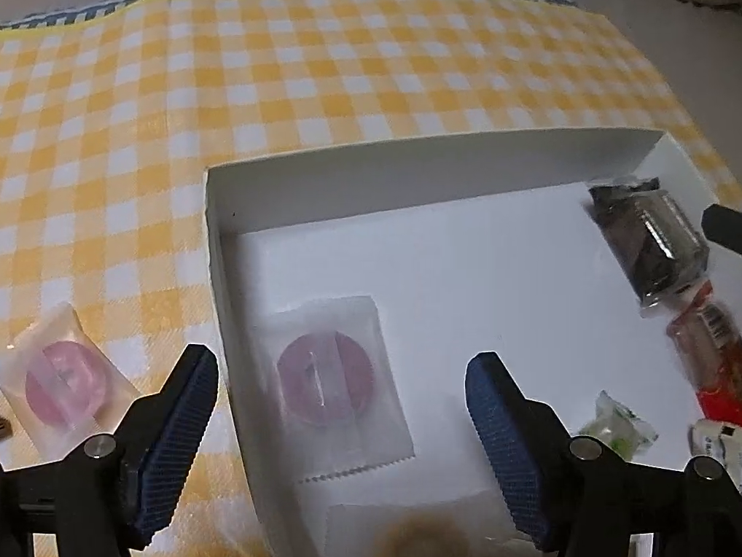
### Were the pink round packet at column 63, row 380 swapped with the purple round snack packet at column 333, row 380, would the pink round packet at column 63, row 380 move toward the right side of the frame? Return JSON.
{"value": "yes"}

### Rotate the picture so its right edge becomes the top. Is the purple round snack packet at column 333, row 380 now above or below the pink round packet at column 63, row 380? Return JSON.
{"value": "above"}

